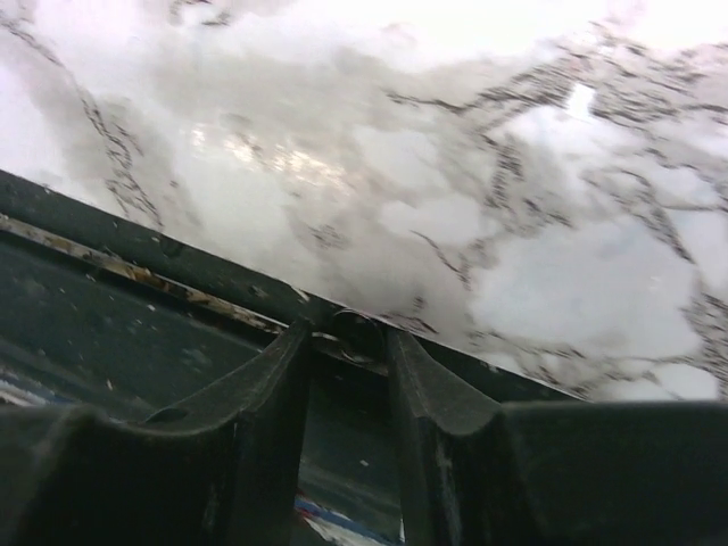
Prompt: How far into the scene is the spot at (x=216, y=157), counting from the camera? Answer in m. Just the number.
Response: 0.127

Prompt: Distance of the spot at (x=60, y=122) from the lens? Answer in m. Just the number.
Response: 0.134

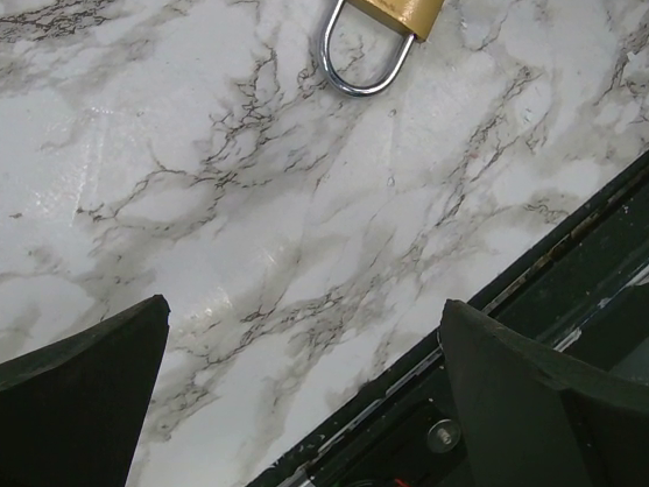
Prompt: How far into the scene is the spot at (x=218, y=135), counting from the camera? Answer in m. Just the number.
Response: 0.275

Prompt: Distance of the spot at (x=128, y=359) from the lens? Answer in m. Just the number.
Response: 0.118

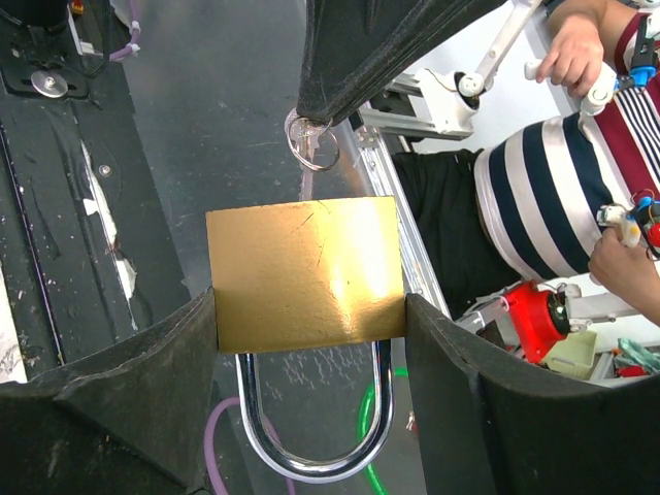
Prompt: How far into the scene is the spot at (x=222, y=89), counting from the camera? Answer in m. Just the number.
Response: 0.552

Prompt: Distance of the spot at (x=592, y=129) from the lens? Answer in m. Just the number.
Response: 0.777

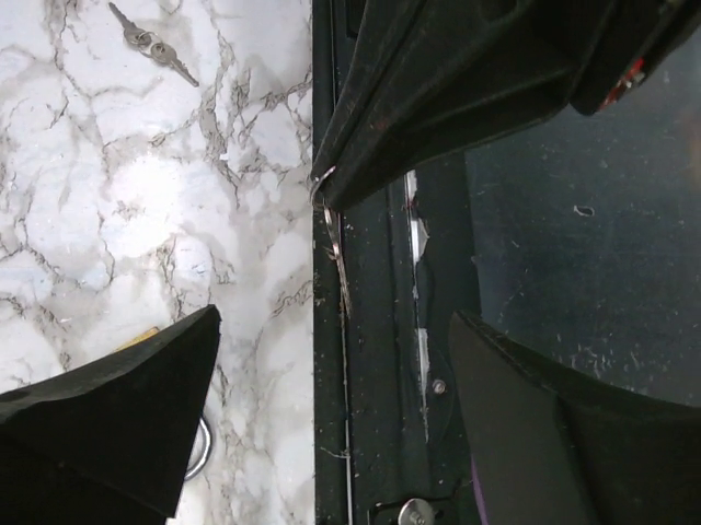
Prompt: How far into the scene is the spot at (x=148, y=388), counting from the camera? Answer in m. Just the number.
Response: 0.097

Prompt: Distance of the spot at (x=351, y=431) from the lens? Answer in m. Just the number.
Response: 0.334

